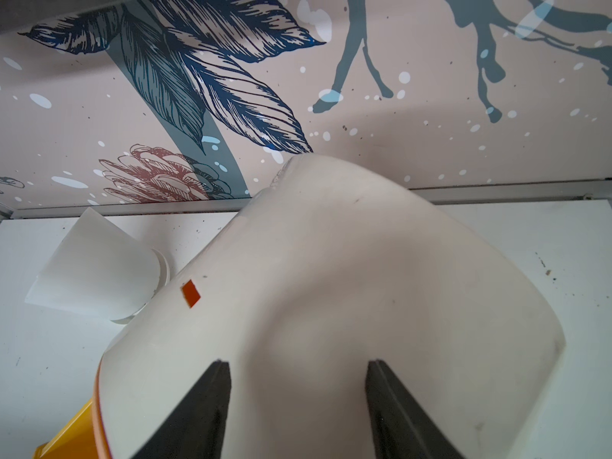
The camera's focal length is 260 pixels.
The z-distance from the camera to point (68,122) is 0.376 m.
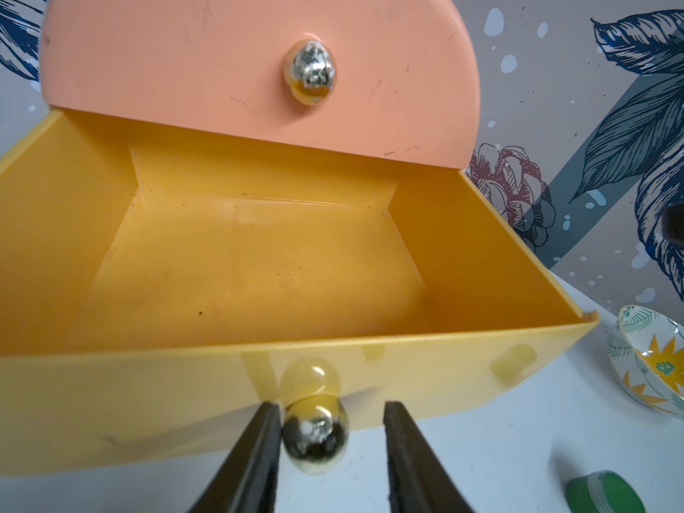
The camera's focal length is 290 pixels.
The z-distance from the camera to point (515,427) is 0.272 m.
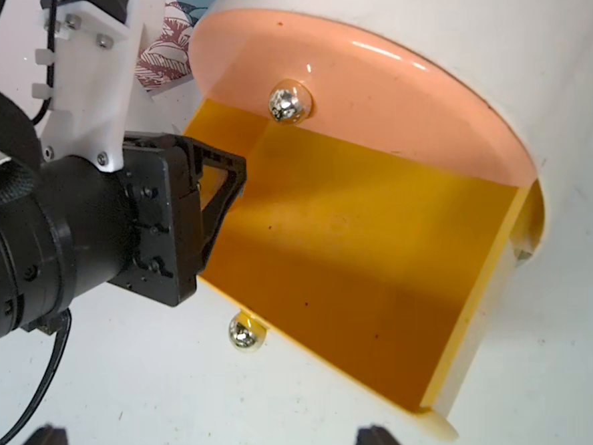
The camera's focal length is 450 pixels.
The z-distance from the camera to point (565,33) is 0.215 m.
